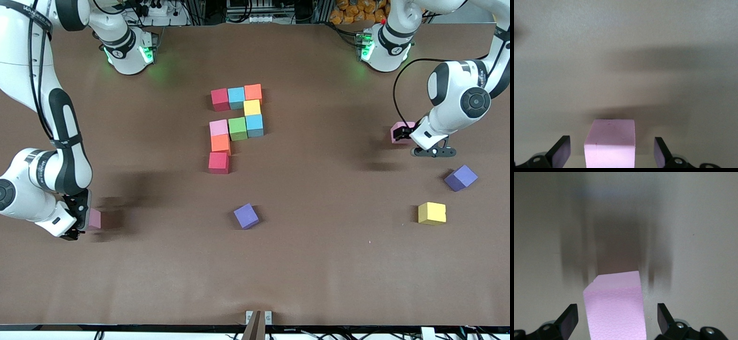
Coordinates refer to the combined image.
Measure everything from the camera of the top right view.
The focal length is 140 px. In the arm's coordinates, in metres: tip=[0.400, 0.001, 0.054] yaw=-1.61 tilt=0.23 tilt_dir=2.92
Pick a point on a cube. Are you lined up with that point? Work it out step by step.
Cube: at (610, 147)
Going straight down, the gripper lands at: (616, 116)
Offset right in the image ≈ -0.004 m
Offset up in the image ≈ -0.011 m
Image right, in the arm's axes = (cos(yaw), sin(yaw)) = (cos(-1.61), sin(-1.61)) = (-0.039, -0.999)
Image up, in the arm's axes = (-sin(yaw), cos(yaw)) = (0.999, -0.039)
Move = offset right * image right + offset up * image up = -0.004 * (-0.039, -0.999) + (-0.011) * (0.999, -0.039) = (-0.011, 0.004) m
Goal = tip + move = (0.400, 0.001) + (-0.011, 0.004) = (0.389, 0.005) m
Length of the move = sqrt((-0.011)^2 + 0.004^2) = 0.012 m
Lined up (within 0.02 m)? 0.012 < 0.02, so yes
